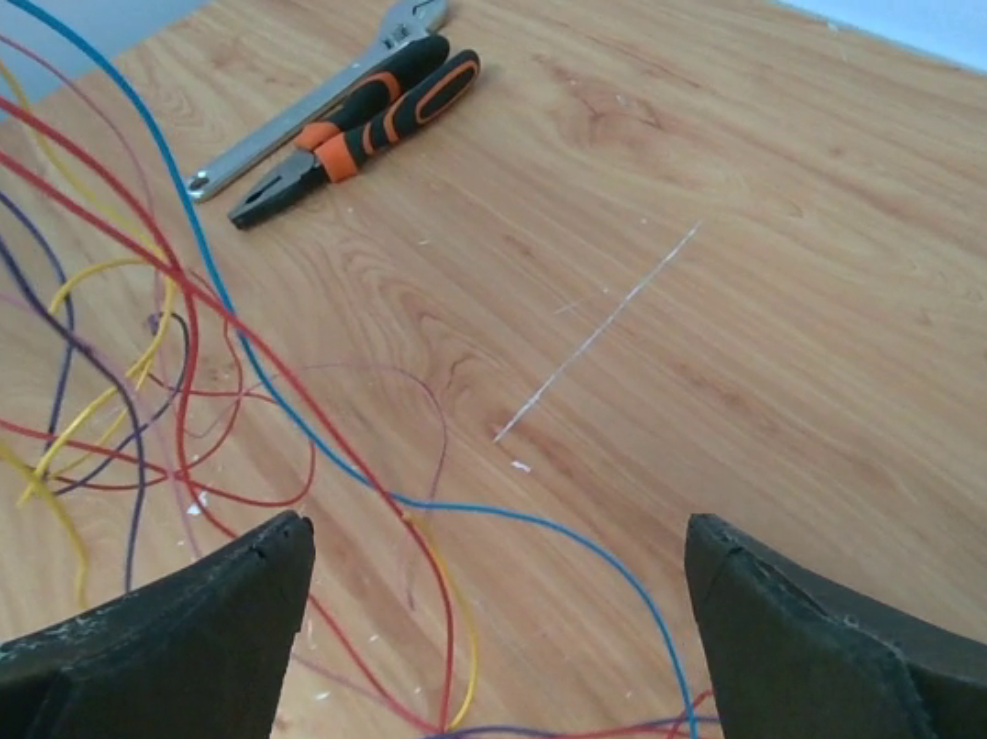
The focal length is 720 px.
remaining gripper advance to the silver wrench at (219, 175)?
Looks like 36.6 centimetres.
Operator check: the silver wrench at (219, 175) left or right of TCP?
Left, I think.
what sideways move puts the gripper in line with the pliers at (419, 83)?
Should be 4.8 centimetres to the left.
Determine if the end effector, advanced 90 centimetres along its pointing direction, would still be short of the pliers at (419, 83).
No
